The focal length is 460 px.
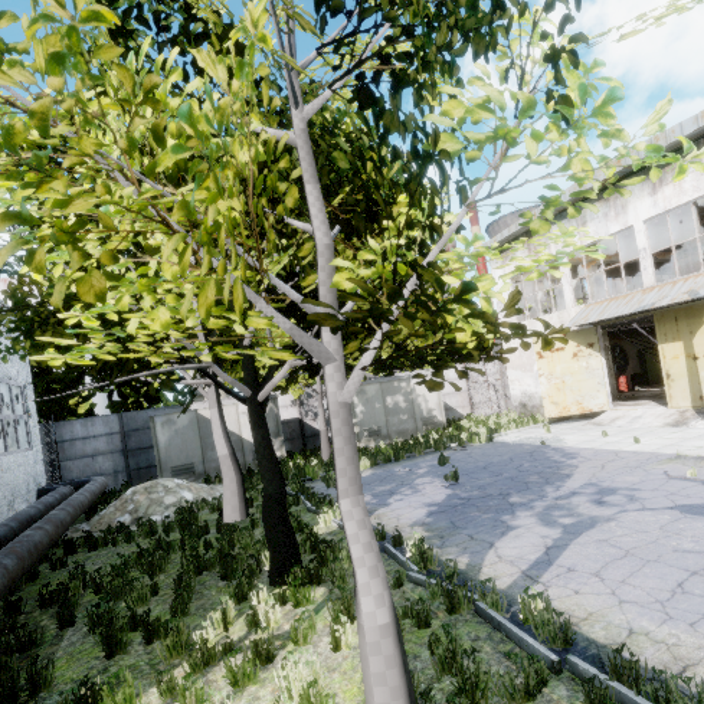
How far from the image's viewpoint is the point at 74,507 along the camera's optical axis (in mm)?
12310

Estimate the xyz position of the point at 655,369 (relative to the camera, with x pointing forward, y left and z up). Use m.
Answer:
(29.66, -20.76, -1.25)

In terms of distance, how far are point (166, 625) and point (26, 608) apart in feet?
15.7

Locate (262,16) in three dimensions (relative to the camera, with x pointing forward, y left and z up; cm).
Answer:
(264, 46, 178)

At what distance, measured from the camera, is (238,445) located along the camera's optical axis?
21.2m

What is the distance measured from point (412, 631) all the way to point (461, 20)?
620cm

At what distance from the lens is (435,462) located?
53.7 feet

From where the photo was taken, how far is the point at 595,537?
7.16 metres

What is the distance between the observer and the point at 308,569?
732cm

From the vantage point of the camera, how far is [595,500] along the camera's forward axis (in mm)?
9039

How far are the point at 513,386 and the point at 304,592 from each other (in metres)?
21.7

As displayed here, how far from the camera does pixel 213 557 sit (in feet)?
29.5

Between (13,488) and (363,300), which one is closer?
(363,300)

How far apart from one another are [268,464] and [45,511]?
9239mm

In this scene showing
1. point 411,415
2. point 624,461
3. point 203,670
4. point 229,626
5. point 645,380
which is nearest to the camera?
point 203,670

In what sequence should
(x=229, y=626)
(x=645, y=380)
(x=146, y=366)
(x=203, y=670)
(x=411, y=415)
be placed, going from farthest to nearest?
(x=645, y=380)
(x=411, y=415)
(x=146, y=366)
(x=229, y=626)
(x=203, y=670)

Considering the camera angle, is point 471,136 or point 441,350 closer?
point 471,136

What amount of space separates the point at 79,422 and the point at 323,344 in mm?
22774

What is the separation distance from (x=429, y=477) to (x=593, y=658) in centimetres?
988

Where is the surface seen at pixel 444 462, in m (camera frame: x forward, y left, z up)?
(15.37, -3.22, -3.85)

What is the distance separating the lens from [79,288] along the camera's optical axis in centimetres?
285

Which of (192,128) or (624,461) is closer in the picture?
(192,128)

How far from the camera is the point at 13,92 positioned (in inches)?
111
